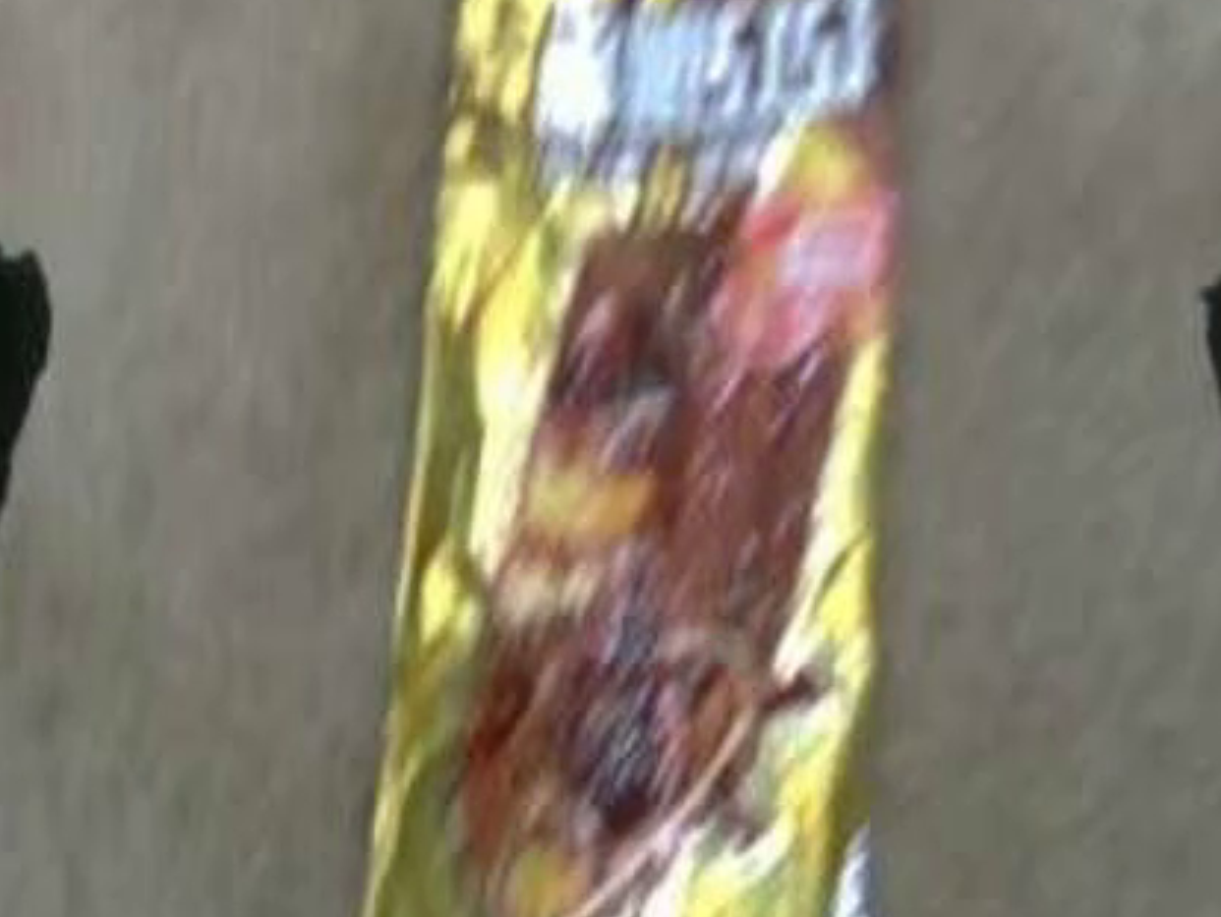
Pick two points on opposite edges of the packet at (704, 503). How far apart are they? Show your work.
Actual span ≈ 7.3 cm
Opposite edges: (408, 490), (873, 511)
Span in the image = √((873 - 408)² + (511 - 490)²) = 465 px
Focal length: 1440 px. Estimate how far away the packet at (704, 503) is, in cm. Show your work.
Distance = focal length × actual span / span in the image = 1440 × 7.3 / 465 = 22.6 cm
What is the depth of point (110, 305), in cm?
24.9
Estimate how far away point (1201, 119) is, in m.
0.240
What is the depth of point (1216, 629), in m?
0.222
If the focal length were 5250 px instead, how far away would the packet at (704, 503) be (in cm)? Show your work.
Distance = focal length × actual span / span in the image = 5250 × 7.3 / 465 = 82.4 cm
